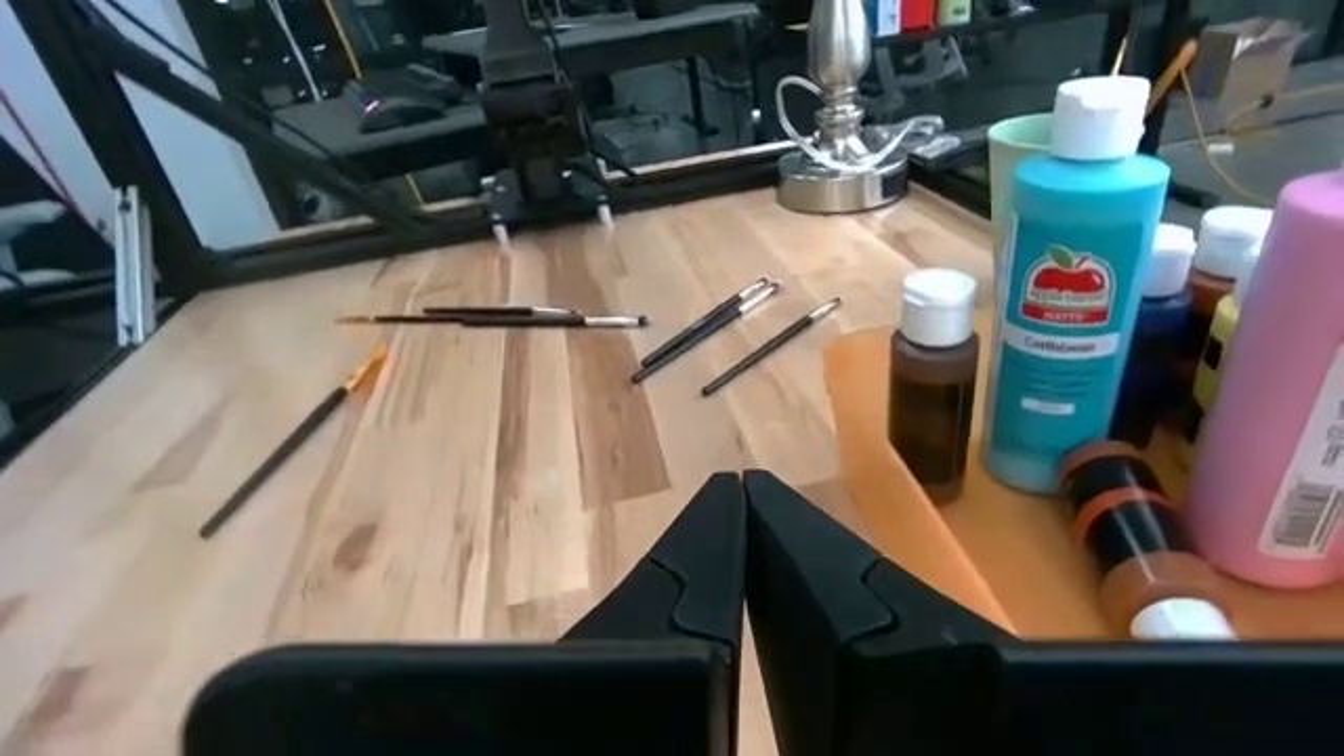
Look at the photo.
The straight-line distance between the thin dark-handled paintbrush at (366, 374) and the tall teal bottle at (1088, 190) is 44.0 cm.
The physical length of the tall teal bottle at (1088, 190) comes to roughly 16.2 cm.
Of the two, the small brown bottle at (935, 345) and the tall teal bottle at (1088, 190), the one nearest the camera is the tall teal bottle.
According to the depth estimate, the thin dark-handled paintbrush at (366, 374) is 47.5 cm from the camera.
